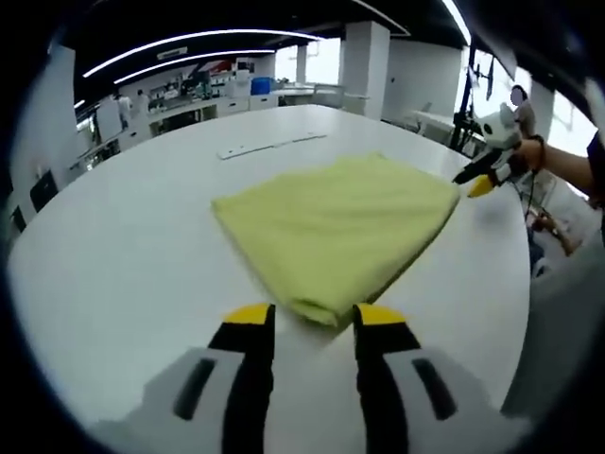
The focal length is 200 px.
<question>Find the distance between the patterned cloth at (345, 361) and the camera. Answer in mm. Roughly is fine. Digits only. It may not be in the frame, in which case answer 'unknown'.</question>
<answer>unknown</answer>
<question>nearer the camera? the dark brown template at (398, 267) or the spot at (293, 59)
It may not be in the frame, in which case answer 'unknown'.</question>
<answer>unknown</answer>
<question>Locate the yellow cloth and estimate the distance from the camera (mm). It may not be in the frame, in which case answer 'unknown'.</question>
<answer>(336, 232), 217 mm</answer>
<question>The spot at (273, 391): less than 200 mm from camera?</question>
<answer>Yes</answer>
